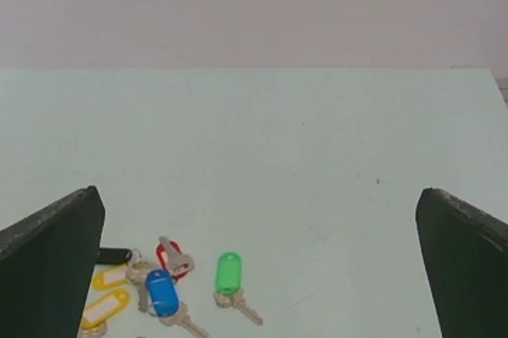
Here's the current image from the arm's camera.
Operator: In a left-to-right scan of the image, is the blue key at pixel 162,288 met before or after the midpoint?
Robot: before
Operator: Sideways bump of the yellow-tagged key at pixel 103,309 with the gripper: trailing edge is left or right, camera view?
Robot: right
